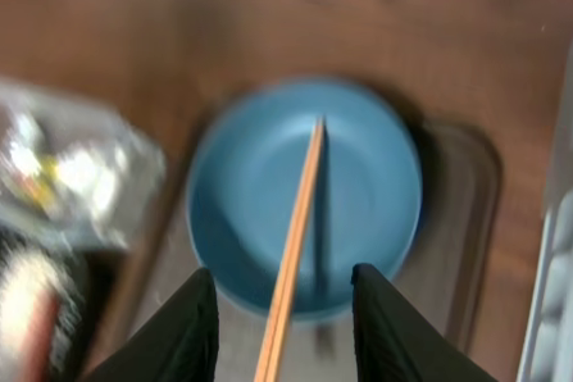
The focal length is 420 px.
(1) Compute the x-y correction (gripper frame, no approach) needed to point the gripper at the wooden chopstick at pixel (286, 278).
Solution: 7 mm to the right and 153 mm down.
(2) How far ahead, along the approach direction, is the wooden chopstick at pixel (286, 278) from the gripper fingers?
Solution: Around 178 mm.
